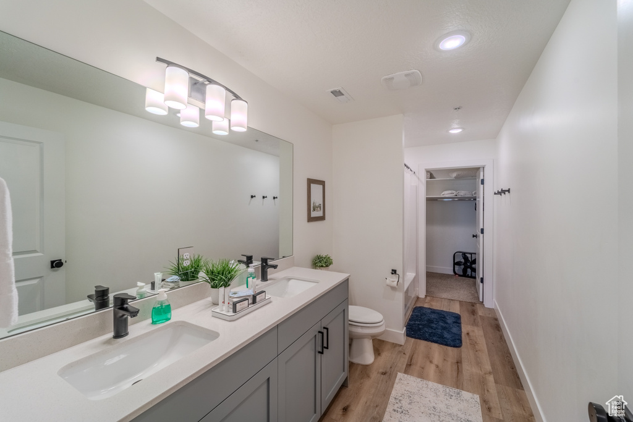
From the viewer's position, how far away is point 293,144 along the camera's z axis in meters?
2.34

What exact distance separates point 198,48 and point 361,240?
7.36 feet

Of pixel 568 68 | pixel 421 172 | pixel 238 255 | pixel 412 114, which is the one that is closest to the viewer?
pixel 568 68

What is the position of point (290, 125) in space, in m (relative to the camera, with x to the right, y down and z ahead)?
(-0.23, -0.76, 2.31)

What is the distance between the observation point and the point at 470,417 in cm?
173

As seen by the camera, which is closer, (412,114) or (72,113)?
(72,113)

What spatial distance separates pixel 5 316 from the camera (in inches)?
27.0

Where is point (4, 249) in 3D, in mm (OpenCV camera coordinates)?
(-830, 103, 684)

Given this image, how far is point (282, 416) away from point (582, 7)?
229 centimetres

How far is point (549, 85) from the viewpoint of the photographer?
1.46 meters

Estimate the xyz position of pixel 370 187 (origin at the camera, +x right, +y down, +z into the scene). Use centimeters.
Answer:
(60, -26, 283)

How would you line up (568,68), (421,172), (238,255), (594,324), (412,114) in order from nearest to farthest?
(594,324)
(568,68)
(238,255)
(412,114)
(421,172)

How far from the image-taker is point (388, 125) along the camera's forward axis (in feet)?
9.02

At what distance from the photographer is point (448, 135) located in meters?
3.47

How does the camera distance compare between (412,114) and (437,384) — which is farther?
(412,114)

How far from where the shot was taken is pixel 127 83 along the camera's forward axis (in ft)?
3.88

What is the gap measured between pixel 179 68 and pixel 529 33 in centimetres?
190

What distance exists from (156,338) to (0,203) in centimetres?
75

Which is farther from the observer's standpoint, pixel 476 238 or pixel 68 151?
pixel 476 238

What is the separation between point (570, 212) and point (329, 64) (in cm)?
160

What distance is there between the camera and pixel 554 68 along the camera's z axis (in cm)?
140

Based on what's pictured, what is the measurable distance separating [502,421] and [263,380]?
67.0 inches

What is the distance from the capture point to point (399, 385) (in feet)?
6.75
